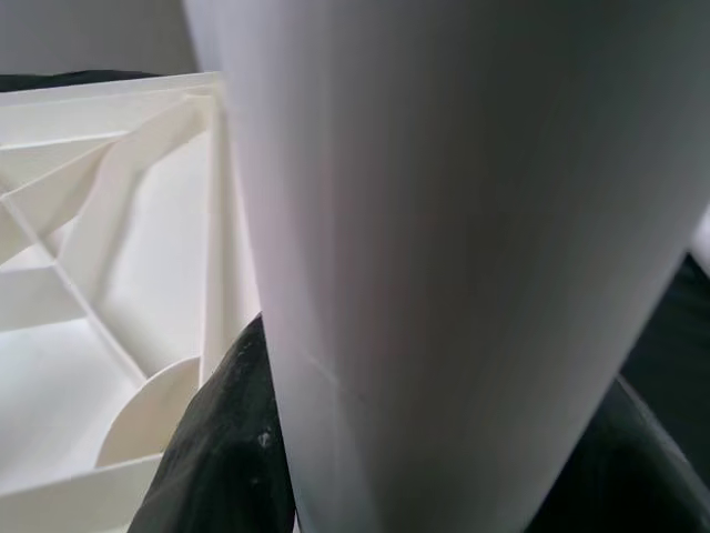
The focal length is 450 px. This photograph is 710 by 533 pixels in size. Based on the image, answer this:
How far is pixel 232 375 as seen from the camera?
0.217ft

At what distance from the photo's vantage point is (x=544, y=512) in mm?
64

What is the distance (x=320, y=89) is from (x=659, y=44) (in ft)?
0.103

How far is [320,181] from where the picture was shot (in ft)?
0.155

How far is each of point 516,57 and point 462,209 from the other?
15 millimetres

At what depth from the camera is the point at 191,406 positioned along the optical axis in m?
0.069

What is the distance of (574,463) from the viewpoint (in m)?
0.063

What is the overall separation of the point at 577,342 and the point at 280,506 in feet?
0.151

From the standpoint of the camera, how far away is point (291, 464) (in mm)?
62

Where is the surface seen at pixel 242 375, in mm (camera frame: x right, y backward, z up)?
(-17, -66, -17)

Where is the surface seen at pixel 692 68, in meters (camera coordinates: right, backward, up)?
(0.032, -0.042, 0.018)

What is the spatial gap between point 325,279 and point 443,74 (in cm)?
2.5

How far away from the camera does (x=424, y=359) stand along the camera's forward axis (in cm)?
5.4

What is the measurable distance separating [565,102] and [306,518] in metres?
0.064

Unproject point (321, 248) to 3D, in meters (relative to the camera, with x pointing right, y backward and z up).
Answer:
(-0.004, -0.051, 0.001)

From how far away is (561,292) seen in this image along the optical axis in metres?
0.052

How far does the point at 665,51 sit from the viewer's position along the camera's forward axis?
4.1 centimetres
